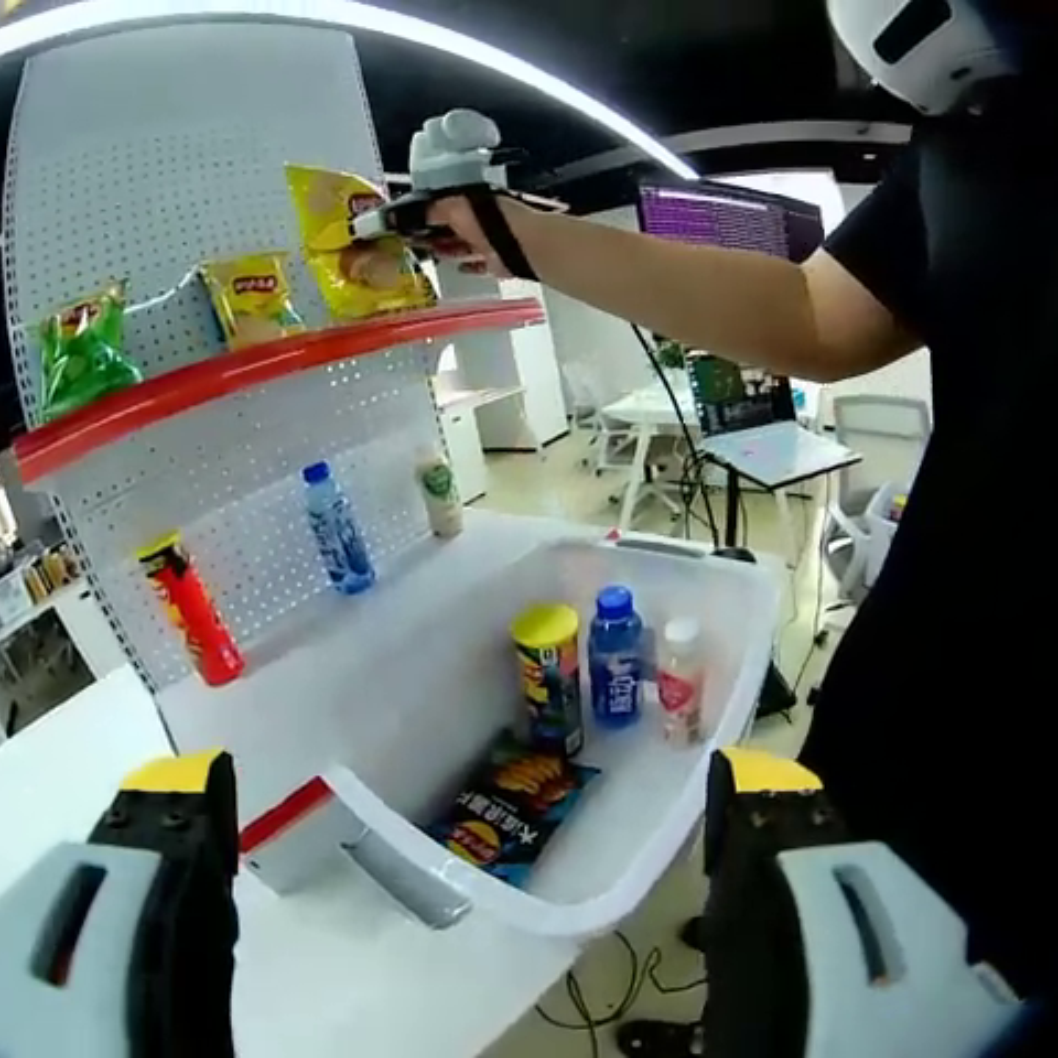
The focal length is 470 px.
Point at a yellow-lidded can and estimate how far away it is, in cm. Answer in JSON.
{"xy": [545, 629], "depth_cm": 46.4}
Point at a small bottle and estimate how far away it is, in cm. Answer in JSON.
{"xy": [329, 508], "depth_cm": 66.5}
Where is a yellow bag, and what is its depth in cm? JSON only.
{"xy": [369, 276], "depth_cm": 38.2}
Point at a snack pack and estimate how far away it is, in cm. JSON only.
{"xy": [250, 298], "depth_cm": 49.4}
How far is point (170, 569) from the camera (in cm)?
48.3
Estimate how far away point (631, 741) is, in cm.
52.6
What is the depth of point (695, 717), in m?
0.470
